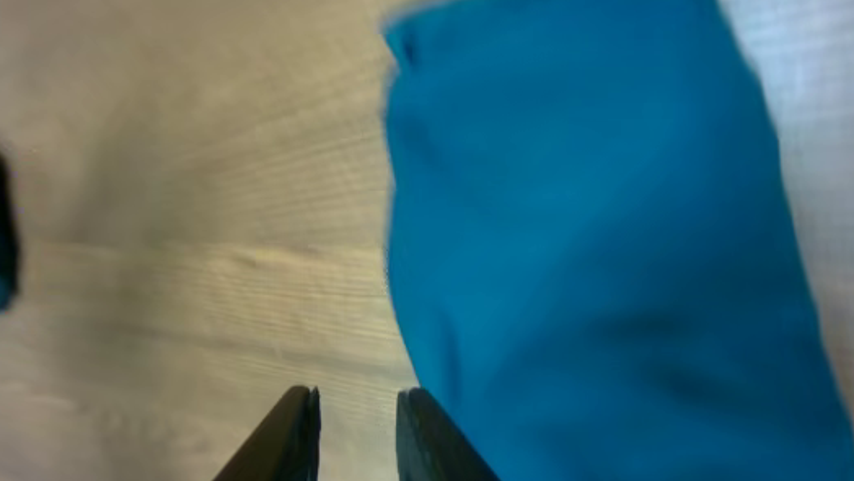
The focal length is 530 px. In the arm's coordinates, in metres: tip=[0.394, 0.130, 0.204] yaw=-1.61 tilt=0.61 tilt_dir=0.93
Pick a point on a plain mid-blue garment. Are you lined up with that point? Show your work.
Plain mid-blue garment: at (600, 289)
Going straight down, the gripper lands at: (550, 260)
Error right in the image ≈ 0.022 m
Error up in the image ≈ -0.012 m
Image right, in the arm's axes = (cos(yaw), sin(yaw)) = (cos(-1.61), sin(-1.61)) = (-0.039, -0.999)
Image up, in the arm's axes = (-sin(yaw), cos(yaw)) = (0.999, -0.039)
Move = error right · image right + error up · image up = 0.022 · (-0.039, -0.999) + (-0.012) · (0.999, -0.039) = (-0.013, -0.022) m
Target = tip + move = (0.394, 0.130) + (-0.013, -0.022) = (0.381, 0.108) m
Length of the move = √((-0.013)² + (-0.022)²) = 0.026 m
Lined up (within 0.02 m)? 0.026 ≥ 0.02, so no
